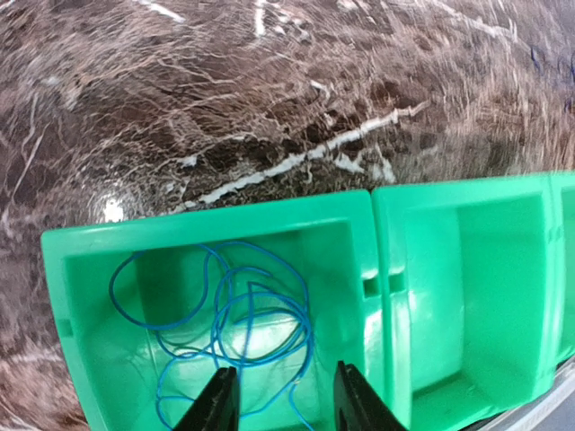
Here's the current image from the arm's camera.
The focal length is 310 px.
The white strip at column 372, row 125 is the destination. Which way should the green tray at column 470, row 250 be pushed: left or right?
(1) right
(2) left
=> (2) left
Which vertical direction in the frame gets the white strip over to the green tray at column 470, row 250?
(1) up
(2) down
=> (2) down
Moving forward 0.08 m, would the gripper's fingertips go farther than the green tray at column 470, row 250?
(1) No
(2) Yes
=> (1) No
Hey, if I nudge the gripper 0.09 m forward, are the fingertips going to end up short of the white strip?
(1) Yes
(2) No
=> (1) Yes
